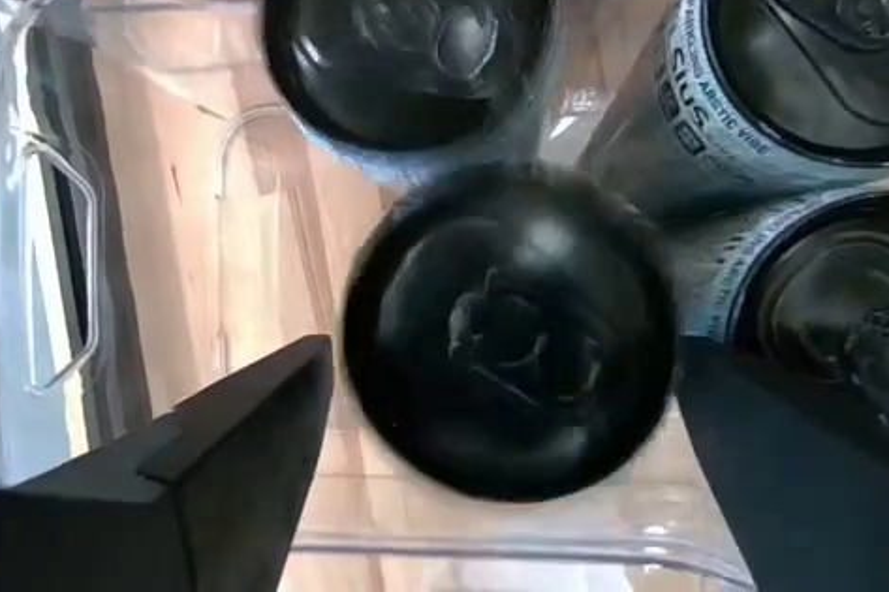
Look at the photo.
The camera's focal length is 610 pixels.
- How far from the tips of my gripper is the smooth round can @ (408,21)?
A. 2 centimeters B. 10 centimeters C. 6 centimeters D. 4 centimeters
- C. 6 centimeters
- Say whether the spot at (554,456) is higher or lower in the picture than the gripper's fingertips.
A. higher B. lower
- B. lower
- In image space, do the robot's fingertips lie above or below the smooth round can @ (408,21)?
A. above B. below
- B. below
